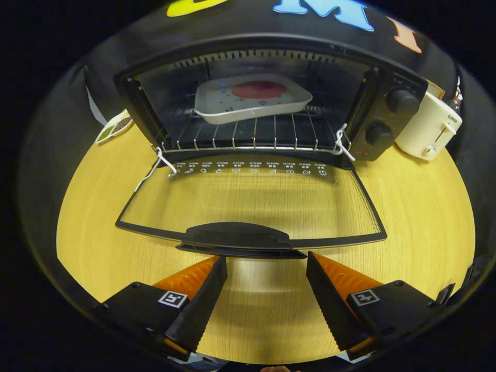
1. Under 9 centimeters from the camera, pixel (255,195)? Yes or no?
No.
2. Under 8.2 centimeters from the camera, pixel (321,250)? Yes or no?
No.
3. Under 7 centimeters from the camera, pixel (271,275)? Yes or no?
No.
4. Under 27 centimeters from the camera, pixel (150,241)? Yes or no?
Yes.
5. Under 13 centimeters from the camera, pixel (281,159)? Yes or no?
No.
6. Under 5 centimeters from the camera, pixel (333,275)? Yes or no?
No.
